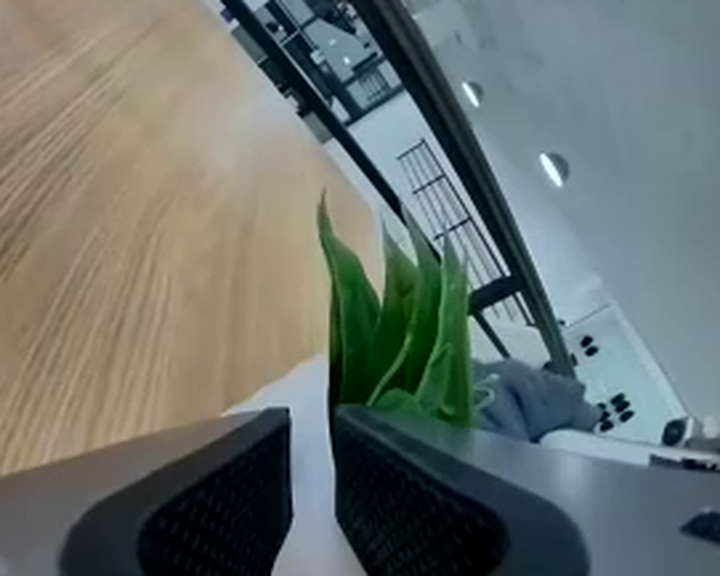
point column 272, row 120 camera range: 50cm
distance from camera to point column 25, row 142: 15cm
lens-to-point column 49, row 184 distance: 15cm
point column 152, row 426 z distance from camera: 16cm
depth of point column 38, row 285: 13cm
